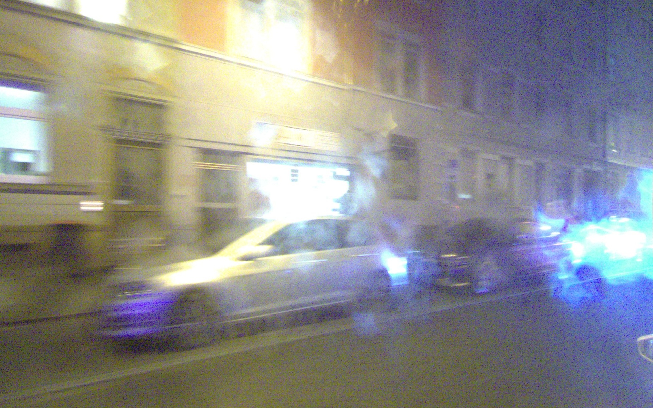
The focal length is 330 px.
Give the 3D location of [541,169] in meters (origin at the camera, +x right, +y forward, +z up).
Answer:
(10.39, 16.39, 1.75)

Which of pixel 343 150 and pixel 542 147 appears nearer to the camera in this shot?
pixel 343 150

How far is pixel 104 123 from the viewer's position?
23.5ft

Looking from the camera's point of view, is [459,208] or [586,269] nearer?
[586,269]

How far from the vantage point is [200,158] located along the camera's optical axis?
8.34 m

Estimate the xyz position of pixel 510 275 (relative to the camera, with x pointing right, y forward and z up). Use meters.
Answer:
(3.67, 6.78, -1.34)

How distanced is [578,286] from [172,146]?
940 cm

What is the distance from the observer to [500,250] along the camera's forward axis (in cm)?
651

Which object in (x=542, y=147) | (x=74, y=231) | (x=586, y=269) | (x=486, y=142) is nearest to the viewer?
(x=74, y=231)

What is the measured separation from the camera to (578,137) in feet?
59.4

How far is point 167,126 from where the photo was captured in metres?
7.79

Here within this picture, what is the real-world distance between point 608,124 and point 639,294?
19.2m

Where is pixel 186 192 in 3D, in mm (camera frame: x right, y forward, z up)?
(-3419, 8014, 309)

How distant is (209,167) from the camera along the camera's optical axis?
27.7 feet

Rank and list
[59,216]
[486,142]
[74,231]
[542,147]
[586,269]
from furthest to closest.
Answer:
[542,147], [486,142], [586,269], [59,216], [74,231]

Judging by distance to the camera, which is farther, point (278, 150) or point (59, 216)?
point (278, 150)

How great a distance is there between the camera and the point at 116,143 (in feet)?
24.5

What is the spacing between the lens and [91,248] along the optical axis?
6.99 meters

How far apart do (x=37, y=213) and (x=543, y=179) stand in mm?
18956

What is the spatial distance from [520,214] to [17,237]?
56.3 ft

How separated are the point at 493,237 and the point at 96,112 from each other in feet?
28.1

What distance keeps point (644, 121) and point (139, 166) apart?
30.4 metres

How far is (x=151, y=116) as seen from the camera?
10539 millimetres
